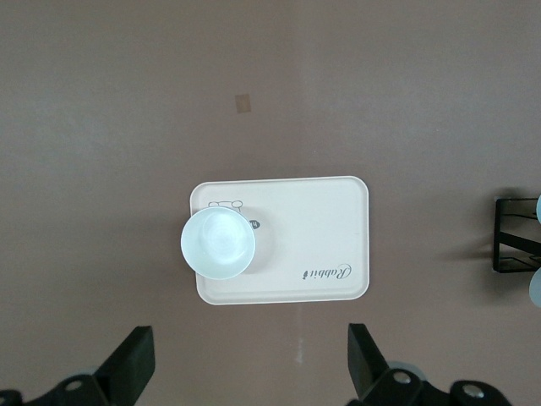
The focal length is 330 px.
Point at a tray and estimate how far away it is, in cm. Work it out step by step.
Pixel: (308, 222)
Edge pixels: (278, 180), (283, 302)
Apparent size = sqrt((283 - 278)**2 + (302 - 180)**2) = 122 px
Physical size ~ 22.1 cm
Distance = focal length * physical size / apparent size = 330 * 22.1 / 122 = 59.8 cm
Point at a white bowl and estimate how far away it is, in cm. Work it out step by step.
Pixel: (216, 238)
Edge pixels: (181, 243), (254, 243)
Apparent size = 254 - 181 = 73 px
Physical size ~ 11.8 cm
Distance = focal length * physical size / apparent size = 330 * 11.8 / 73 = 53.3 cm
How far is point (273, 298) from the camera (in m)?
0.591
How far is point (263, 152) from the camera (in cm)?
56.0
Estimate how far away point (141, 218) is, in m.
0.578
